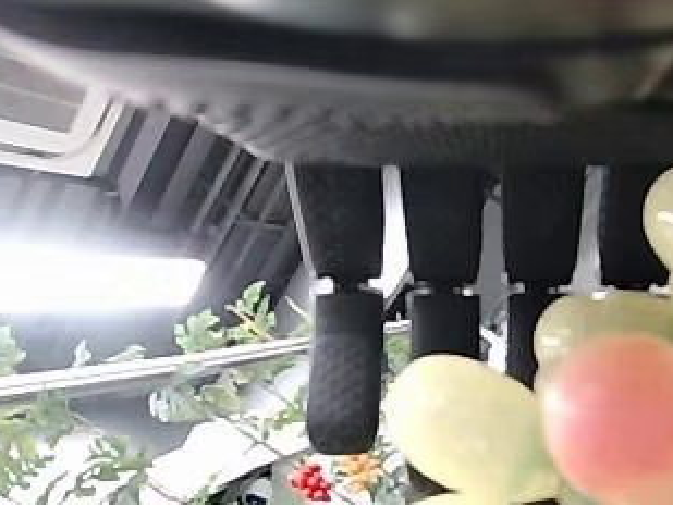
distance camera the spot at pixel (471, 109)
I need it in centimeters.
6.8cm
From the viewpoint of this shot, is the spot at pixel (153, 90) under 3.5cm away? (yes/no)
No
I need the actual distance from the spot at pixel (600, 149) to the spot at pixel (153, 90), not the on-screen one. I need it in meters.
0.052m
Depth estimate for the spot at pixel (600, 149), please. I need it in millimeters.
85mm
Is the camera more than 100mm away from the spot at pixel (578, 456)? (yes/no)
No
